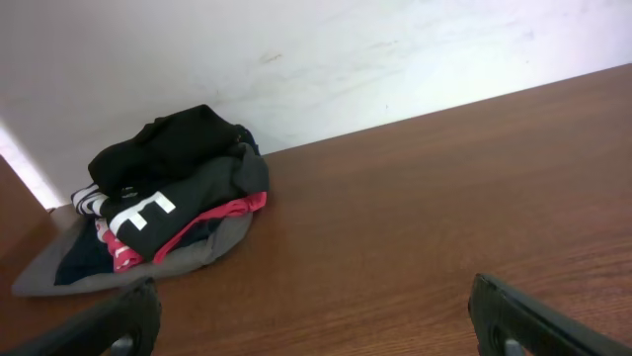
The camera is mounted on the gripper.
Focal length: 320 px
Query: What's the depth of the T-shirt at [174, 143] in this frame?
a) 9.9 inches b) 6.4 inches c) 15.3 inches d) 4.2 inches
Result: c
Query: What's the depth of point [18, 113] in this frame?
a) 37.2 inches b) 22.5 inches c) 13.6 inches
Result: b
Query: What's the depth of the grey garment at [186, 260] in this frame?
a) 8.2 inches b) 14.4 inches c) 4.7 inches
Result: b
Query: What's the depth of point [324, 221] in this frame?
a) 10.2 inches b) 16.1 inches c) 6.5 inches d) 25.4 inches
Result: b
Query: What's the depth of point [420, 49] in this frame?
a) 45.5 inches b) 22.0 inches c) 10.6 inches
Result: b
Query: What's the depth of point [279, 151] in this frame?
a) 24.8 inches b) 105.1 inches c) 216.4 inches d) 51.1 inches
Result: a
